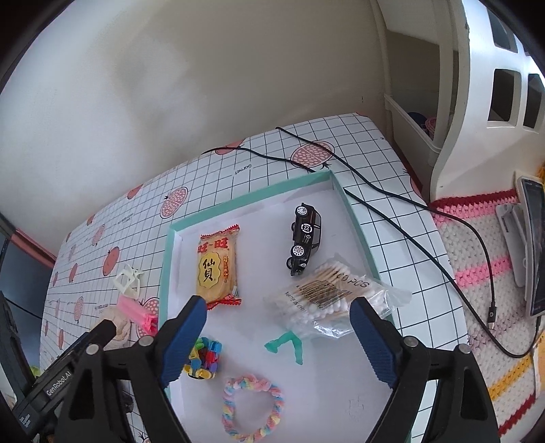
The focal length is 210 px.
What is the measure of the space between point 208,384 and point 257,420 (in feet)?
0.212

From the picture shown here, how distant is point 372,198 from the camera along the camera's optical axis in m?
0.229

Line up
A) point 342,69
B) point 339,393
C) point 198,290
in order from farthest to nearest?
1. point 342,69
2. point 198,290
3. point 339,393

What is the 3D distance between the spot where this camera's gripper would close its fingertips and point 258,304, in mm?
85

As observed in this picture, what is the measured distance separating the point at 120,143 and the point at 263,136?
0.409 m

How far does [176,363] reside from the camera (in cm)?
6.9

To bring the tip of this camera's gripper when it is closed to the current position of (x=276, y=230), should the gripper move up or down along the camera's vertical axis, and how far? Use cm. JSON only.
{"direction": "up", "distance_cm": 4.9}

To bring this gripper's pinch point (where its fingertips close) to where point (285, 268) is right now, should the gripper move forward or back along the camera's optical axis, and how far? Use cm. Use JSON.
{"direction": "forward", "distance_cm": 8.9}

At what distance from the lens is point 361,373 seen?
5.70 inches

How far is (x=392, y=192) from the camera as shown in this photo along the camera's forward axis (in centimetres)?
22.3

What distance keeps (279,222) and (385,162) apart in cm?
17.1

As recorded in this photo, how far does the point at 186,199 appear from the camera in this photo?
34.2 centimetres

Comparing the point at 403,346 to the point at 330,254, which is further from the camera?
the point at 330,254

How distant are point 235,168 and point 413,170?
0.346 metres

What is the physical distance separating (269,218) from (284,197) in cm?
3.3

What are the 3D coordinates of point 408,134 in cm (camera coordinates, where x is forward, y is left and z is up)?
(29.6, -24.6, 19.8)

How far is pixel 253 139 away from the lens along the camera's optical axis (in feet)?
1.201

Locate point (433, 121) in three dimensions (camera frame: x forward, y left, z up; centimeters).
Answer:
(27.4, -30.8, 23.5)

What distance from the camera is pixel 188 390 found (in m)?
0.177

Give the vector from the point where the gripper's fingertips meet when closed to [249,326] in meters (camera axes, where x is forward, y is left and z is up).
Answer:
(0.069, 0.028, -0.050)

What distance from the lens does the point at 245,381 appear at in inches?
6.13

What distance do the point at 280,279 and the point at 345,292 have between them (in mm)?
85

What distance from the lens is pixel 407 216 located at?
203 mm

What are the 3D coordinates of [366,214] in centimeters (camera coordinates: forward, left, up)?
(22.2, -10.2, 3.0)

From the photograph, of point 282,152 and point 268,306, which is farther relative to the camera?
point 282,152

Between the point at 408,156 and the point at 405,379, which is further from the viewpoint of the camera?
the point at 408,156

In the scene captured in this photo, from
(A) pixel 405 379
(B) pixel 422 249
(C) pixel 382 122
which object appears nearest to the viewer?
(A) pixel 405 379
